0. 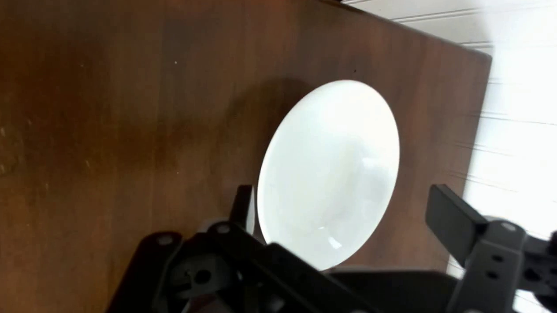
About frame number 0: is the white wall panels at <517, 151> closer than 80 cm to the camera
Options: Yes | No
Yes
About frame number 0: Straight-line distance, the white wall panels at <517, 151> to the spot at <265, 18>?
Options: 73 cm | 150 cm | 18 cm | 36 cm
36 cm
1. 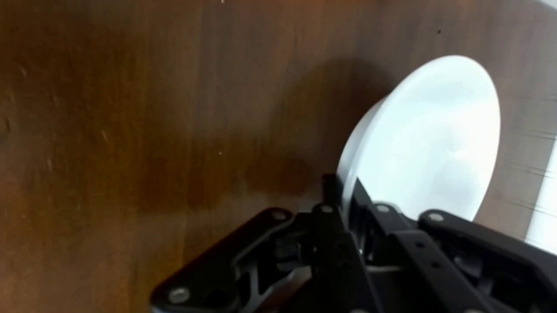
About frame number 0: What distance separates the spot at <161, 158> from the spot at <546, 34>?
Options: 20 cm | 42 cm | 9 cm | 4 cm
42 cm
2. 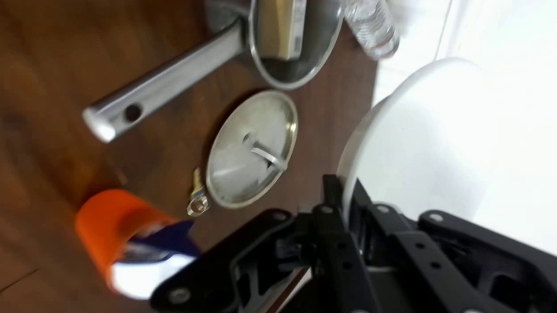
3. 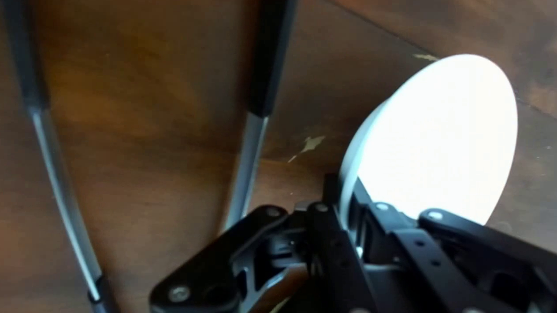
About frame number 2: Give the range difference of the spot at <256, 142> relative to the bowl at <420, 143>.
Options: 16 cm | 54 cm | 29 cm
29 cm
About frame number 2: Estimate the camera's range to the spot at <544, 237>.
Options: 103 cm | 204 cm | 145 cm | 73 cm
73 cm
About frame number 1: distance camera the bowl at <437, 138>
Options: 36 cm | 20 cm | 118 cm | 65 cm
20 cm
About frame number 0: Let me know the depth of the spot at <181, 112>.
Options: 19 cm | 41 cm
19 cm
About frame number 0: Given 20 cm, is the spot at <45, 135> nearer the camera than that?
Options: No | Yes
Yes
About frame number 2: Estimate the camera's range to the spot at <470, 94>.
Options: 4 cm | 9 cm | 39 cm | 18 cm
18 cm
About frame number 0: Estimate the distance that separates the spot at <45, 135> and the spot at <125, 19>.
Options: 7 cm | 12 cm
7 cm
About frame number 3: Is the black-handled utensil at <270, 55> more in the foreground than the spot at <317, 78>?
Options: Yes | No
Yes
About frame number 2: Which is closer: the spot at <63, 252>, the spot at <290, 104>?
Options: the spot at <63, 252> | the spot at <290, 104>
the spot at <63, 252>
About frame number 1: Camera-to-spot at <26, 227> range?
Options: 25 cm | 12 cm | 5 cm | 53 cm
12 cm
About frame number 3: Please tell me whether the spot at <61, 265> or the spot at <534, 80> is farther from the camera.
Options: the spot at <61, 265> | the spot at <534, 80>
the spot at <534, 80>
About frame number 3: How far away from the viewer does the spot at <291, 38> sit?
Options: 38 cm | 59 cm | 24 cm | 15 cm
15 cm
